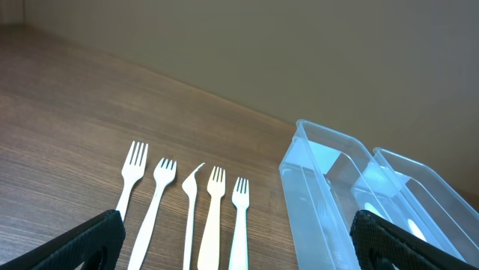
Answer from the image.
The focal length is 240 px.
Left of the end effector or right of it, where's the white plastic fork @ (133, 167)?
left
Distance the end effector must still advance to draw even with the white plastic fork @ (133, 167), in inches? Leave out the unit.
7.9
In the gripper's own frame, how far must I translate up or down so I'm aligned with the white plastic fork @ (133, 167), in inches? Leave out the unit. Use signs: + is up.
-4.2
